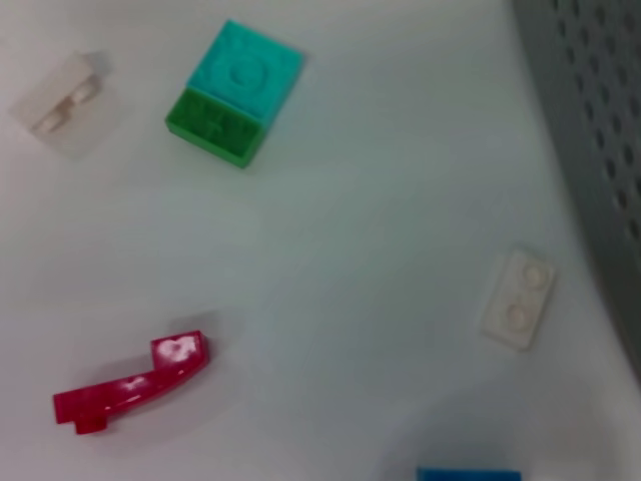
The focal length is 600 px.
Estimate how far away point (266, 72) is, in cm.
22.9
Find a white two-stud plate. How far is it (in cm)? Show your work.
Position in the image: (517, 300)
Edge pixels: (493, 289), (544, 308)
Span in the image = √((544 − 493)² + (308 − 289)²) = 54 px
True span ≈ 1.8 cm
Distance from the camera = focal length × true span ÷ span in the image = 600 × 1.8 ÷ 54 = 20.0 cm
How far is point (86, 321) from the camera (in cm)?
21.1
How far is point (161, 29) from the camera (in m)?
0.246
